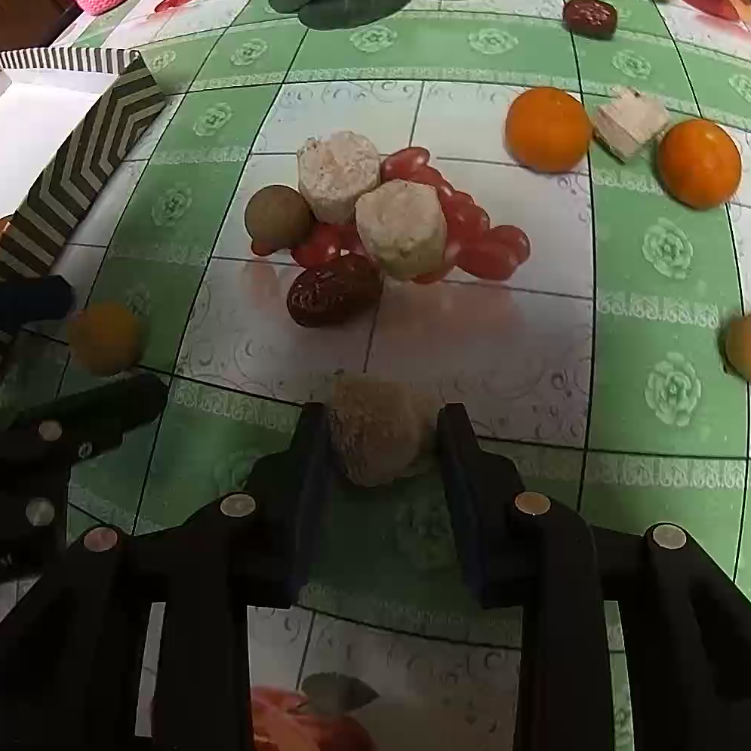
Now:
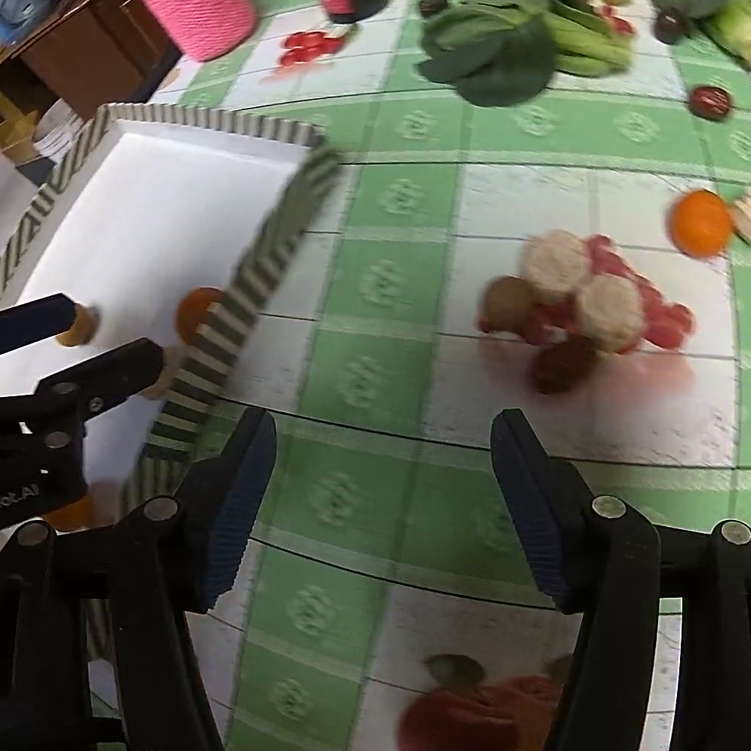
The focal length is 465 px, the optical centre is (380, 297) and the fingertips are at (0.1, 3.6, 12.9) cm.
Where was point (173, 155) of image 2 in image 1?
[41, 100]
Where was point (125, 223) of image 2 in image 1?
out of view
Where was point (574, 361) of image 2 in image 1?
[352, 289]
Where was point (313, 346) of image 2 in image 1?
[99, 273]
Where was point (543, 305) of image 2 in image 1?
[329, 223]
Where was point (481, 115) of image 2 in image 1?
[314, 38]
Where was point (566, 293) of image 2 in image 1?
[345, 203]
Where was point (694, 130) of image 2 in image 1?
[565, 46]
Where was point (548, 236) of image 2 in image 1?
[331, 138]
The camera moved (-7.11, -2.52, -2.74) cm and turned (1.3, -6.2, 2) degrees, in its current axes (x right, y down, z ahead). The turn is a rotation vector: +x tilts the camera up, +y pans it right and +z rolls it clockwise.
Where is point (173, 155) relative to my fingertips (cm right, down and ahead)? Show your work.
Same point in image 1: (41, 100)
Lens distortion: too large to triangulate
Estimated depth ~ 30.3 cm
Right of the camera ~ -15.0 cm
Down from the camera ~ -10.4 cm
Offset = (right, down, depth) - fingertips = (-15.0, -10.4, 30.3) - (0.1, 3.6, 12.9) = (-15.1, -14.0, 17.4) cm
Between the fingers? no
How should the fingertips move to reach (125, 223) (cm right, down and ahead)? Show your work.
Same point in image 1: out of view, so can't triangulate
Estimated depth ~ 28.6 cm
Right of the camera ~ -17.7 cm
Down from the camera ~ -5.2 cm
Offset = (right, down, depth) - fingertips = (-17.7, -5.2, 28.6) - (0.1, 3.6, 12.9) = (-17.8, -8.8, 15.7) cm
Between the fingers? no
